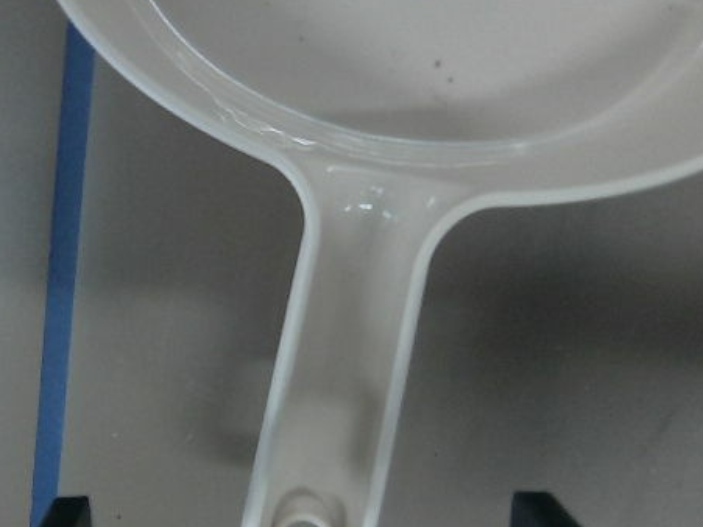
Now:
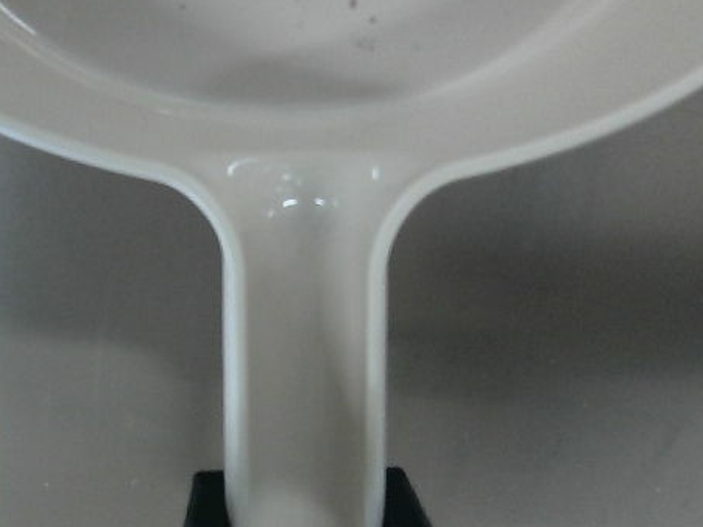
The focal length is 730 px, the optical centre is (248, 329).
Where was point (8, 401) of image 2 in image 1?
[88, 359]
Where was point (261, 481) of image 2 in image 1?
[304, 407]
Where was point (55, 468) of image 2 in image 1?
[123, 420]
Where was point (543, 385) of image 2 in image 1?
[551, 368]
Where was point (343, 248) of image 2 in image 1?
[380, 225]
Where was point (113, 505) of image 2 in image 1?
[170, 457]
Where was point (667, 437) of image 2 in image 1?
[663, 421]
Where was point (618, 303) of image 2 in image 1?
[618, 298]
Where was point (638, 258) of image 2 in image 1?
[637, 259]
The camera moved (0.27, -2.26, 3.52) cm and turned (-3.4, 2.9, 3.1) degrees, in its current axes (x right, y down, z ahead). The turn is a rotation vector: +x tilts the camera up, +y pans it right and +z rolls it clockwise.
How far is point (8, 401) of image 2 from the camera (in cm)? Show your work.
In image 1: (88, 359)
Lens distortion: small
Without the rotation = (88, 359) rotated by (3.4, -2.9, -3.1) degrees = (50, 325)
Parallax in y = 325 - 401 = -76 px
Pixels from centre = 325 - 329 = -4 px
Depth = (focal length * move down - pixels from centre * move ahead) / parallax = (730 * (-2.26) - (-4) * 3.52) / (-76) = (-1649.8 - (-14.08)) / (-76) = -1635.72 / (-76) = 21.5 cm
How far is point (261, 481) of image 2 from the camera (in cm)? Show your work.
In image 1: (304, 407)
Lens distortion: small
Without the rotation = (304, 407) rotated by (3.4, -2.9, -3.1) degrees = (270, 361)
Parallax in y = 361 - 481 = -120 px
Pixels from centre = 361 - 329 = 32 px
Depth = (focal length * move down - pixels from centre * move ahead) / parallax = (730 * (-2.26) - 32 * 3.52) / (-120) = (-1649.8 - 112.64) / (-120) = -1762.44 / (-120) = 14.7 cm
